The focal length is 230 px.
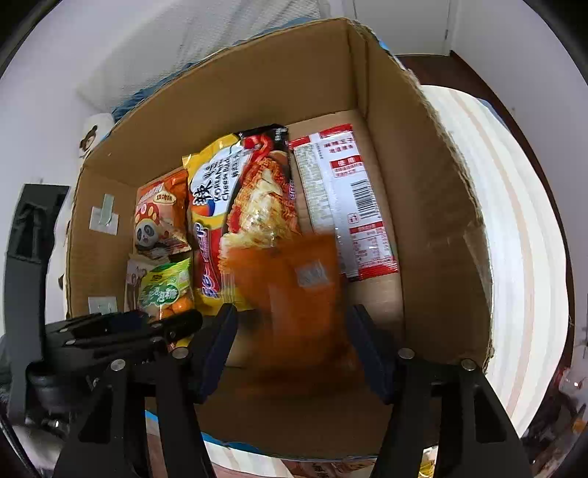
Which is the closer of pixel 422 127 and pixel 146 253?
pixel 422 127

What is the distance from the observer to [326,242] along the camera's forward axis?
160 millimetres

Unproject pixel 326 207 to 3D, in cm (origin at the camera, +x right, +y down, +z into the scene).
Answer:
(2.5, -3.6, 18.4)

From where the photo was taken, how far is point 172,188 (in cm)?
22.1

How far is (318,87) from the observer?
0.162 m

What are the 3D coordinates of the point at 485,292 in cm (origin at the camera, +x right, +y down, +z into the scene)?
(7.5, 1.7, 6.5)

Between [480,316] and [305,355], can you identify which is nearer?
[480,316]

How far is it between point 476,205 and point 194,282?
22.8cm

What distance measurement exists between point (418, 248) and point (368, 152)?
10.2cm

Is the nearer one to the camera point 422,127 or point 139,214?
point 422,127

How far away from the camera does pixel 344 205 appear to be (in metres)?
0.180

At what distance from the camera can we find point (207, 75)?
0.131 metres

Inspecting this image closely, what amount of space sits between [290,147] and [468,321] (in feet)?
0.651

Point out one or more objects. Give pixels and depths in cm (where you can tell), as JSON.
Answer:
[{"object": "white-and-red packet", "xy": [342, 198], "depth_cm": 18.1}, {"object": "box", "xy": [433, 227], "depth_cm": 10.6}, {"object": "candy bag", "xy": [165, 290], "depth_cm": 19.2}, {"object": "orange snack packet", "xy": [294, 294], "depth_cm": 15.3}, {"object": "striped cloth", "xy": [514, 221]}]

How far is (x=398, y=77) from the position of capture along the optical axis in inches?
3.40

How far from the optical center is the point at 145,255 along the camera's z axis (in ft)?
0.742

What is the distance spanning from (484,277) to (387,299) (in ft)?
0.366

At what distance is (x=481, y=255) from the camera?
6.7 centimetres
